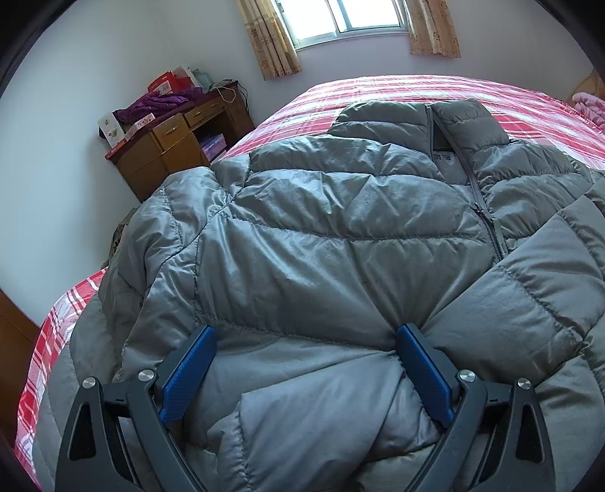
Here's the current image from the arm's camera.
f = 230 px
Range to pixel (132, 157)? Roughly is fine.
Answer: Roughly 108 centimetres.
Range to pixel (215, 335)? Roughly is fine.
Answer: Roughly 10 centimetres.
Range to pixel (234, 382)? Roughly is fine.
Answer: Roughly 8 centimetres.
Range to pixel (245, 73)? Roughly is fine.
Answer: Roughly 152 centimetres.
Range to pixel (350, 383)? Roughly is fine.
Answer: Roughly 8 centimetres.
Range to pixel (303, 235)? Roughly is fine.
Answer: Roughly 12 centimetres.
